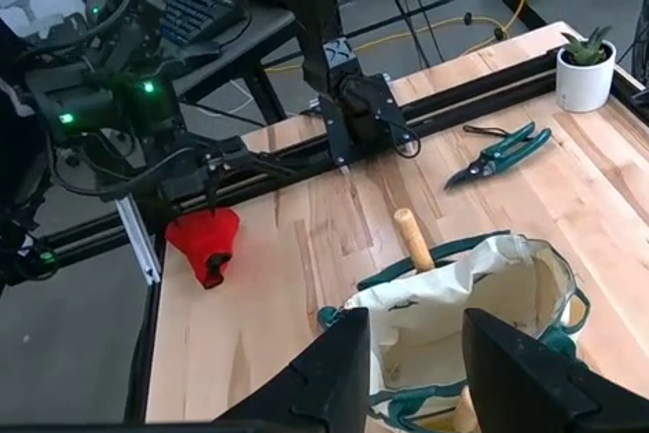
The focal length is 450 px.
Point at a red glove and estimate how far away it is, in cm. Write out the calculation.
Location: (202, 231)
Opposite edges: (187, 259), (238, 219)
Span in pixels = √((238 - 187)² + (259 - 219)²) = 65 px
True span ≈ 9.7 cm
Depth = focal length × true span / span in pixels = 450 × 9.7 / 65 = 67.2 cm
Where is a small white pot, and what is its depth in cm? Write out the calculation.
Location: (582, 81)
Opposite edges: (558, 75), (613, 77)
Span in pixels = √((613 - 558)² + (77 - 75)²) = 55 px
True span ≈ 7.4 cm
Depth = focal length × true span / span in pixels = 450 × 7.4 / 55 = 60.5 cm
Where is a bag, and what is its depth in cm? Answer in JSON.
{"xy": [512, 279], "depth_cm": 39.4}
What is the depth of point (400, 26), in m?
2.686
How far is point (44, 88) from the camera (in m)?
0.437
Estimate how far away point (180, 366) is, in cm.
55.6
